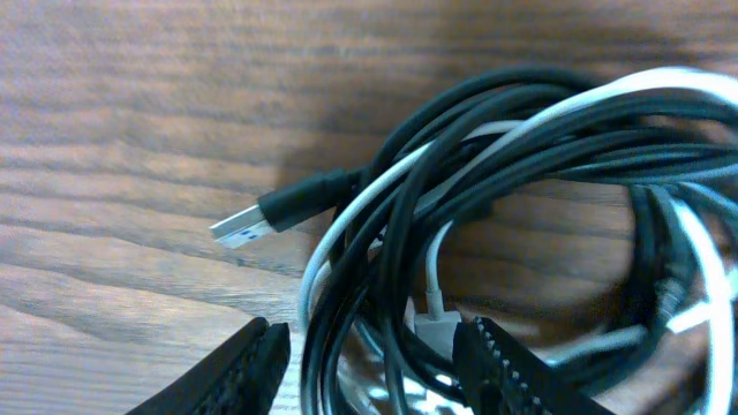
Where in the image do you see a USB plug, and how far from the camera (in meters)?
(248, 225), 0.114 meters

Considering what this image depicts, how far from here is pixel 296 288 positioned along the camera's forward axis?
12.2 cm

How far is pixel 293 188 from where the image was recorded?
10.9cm

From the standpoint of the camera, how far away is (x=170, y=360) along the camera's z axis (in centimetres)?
13.0

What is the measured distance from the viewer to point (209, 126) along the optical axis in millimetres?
122

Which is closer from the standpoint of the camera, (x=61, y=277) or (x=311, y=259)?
(x=311, y=259)

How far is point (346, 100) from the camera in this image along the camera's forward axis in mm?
116

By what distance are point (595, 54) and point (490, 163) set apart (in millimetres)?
47

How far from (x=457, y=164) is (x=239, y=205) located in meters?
0.070

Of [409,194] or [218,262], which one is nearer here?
[409,194]

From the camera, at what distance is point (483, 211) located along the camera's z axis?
0.370 feet

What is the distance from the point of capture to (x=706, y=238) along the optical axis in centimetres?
10.3

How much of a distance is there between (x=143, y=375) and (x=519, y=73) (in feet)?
0.519

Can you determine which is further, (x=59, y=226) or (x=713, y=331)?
(x=59, y=226)

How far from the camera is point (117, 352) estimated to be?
13.2 cm

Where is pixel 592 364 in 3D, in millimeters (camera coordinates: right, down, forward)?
(65, 46, 110)

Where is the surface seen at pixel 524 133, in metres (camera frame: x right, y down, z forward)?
(0.039, -0.019, 0.096)

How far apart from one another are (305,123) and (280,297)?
2.24 inches
